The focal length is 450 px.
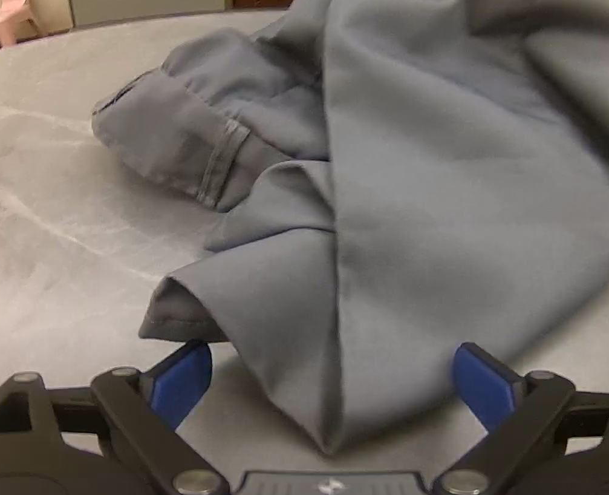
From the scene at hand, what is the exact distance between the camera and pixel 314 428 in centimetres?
14.2

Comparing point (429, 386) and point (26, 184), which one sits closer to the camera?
point (429, 386)

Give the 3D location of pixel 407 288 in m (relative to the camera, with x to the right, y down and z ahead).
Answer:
(0.038, 0.015, 0.162)

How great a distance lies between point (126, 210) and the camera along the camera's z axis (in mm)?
232

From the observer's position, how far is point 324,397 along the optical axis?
0.147 meters

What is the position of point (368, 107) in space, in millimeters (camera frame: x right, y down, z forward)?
(28, -64, 198)

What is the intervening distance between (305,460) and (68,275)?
142 millimetres

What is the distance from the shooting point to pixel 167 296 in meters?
0.141

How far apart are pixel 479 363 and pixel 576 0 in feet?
0.746

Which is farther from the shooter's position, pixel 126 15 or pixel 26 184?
pixel 126 15

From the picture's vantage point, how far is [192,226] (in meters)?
0.222

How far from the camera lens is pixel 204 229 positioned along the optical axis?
0.221m

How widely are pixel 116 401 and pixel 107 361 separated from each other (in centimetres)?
9.6

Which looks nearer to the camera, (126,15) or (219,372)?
(219,372)

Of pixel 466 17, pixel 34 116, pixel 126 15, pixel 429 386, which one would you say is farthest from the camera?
pixel 126 15

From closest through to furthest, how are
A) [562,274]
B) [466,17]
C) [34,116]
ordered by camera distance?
[562,274], [466,17], [34,116]

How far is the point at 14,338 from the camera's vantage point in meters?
0.174

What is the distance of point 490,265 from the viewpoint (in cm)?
16.7

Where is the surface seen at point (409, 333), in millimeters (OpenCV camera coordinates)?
(37, 30, 156)

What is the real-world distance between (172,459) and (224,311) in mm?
71

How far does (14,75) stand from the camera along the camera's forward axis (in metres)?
0.395

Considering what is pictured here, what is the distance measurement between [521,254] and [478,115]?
7.1 cm

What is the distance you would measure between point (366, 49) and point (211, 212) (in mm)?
113
